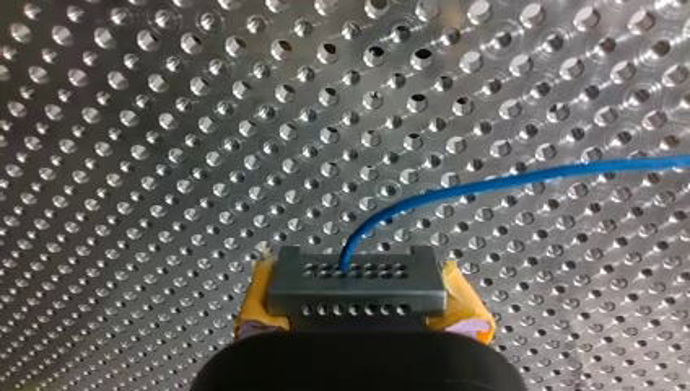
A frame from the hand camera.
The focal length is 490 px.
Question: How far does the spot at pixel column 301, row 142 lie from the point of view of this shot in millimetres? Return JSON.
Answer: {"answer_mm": 239}

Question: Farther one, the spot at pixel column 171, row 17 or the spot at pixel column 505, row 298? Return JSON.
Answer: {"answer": "spot at pixel column 505, row 298"}

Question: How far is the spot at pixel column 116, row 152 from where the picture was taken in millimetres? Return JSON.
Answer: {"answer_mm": 259}

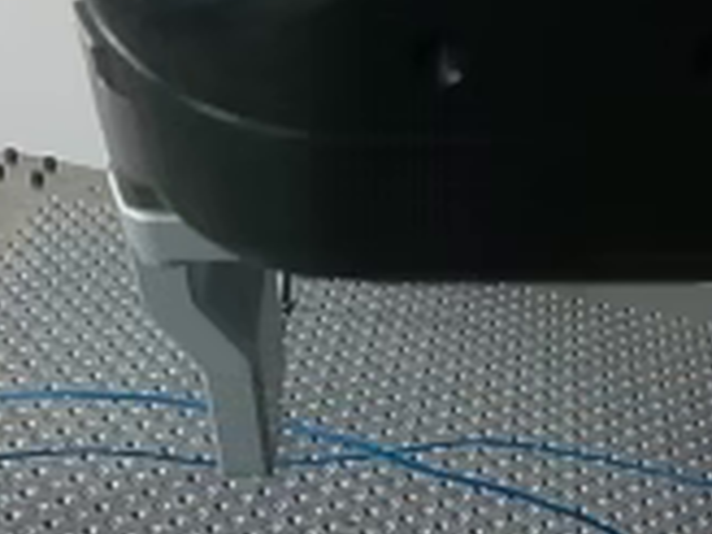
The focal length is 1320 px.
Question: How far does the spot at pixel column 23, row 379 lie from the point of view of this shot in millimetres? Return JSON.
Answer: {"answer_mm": 787}

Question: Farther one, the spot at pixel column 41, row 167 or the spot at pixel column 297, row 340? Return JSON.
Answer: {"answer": "spot at pixel column 41, row 167"}

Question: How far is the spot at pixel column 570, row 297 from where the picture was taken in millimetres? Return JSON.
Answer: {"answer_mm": 980}

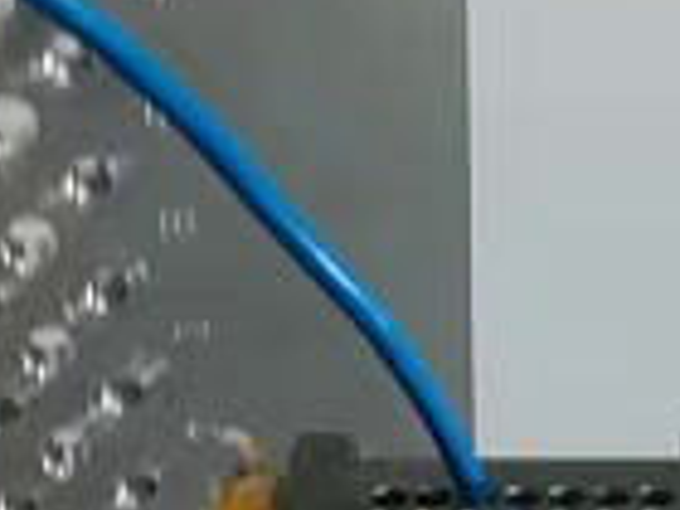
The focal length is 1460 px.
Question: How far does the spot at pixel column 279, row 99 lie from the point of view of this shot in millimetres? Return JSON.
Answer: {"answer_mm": 234}

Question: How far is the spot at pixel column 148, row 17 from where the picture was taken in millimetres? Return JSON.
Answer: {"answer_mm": 224}

